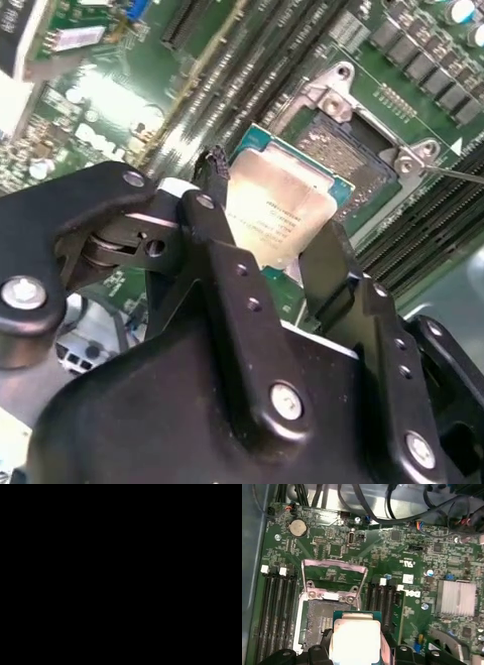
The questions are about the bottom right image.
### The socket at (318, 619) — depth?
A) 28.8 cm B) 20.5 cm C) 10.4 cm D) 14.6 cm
B

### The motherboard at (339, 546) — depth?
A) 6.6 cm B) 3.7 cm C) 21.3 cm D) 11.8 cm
C

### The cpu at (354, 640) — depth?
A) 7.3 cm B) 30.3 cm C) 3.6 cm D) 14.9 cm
D

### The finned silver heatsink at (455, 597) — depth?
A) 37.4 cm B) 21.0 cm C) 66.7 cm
B

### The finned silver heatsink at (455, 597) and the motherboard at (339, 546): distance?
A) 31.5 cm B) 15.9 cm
B

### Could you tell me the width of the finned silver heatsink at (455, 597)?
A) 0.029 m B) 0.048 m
B

